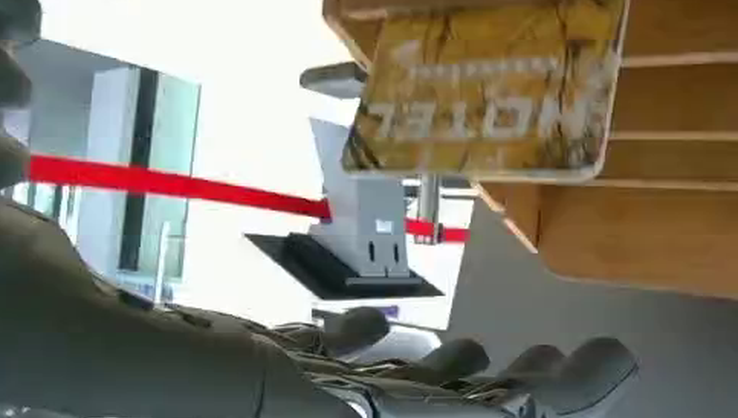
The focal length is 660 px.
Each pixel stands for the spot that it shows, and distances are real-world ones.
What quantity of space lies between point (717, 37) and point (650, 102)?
0.033m

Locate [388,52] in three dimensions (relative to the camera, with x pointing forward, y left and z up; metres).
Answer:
(0.142, -0.005, 0.034)

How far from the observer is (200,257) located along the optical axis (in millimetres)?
3547

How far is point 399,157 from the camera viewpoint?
12.8 centimetres

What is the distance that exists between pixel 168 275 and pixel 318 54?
320.4 centimetres

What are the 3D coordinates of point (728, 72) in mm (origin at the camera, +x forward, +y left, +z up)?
(145, -85, 32)

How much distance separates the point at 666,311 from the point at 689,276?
81 mm

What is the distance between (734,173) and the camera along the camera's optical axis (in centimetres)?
16.1

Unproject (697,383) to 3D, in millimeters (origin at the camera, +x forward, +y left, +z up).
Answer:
(268, -141, -76)

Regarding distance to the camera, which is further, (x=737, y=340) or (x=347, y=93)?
(x=347, y=93)

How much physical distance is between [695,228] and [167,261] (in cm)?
352.6

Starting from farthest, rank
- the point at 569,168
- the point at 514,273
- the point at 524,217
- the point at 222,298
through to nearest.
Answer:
the point at 222,298
the point at 514,273
the point at 524,217
the point at 569,168

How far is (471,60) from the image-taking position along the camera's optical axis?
0.422 feet

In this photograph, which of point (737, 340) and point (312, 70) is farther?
point (312, 70)

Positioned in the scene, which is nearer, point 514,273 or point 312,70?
point 514,273

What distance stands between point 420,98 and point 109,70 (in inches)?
166.99

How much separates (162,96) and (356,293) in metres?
2.612

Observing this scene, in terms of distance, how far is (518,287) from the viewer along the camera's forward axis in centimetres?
32.9

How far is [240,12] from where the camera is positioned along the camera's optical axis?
0.422 metres

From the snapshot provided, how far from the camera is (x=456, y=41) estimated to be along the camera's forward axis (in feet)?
0.436

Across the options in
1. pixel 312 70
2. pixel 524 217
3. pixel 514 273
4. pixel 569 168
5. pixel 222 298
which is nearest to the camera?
pixel 569 168

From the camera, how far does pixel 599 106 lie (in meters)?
0.108

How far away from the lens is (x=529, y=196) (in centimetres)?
23.6
